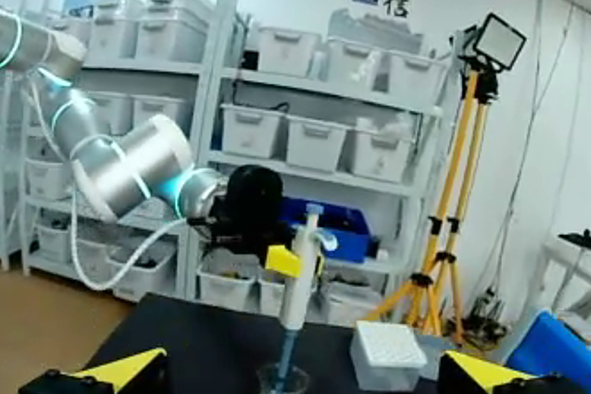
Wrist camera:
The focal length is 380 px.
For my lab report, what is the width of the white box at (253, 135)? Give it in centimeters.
25.7 centimeters

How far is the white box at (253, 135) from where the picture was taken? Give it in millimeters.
1745 millimeters

